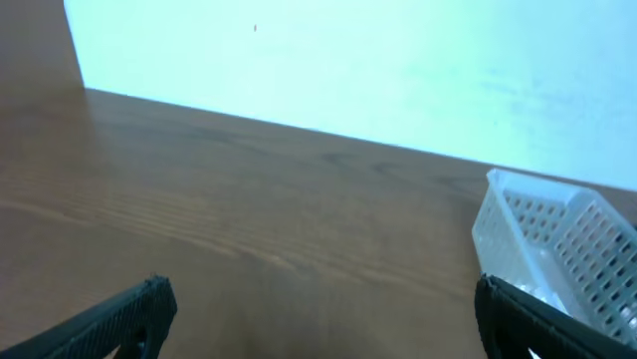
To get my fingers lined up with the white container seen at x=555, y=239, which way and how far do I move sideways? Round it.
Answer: right 0.30 m
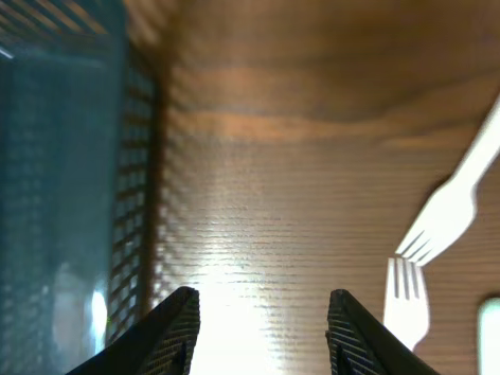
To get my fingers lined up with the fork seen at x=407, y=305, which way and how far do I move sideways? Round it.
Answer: right 0.09 m
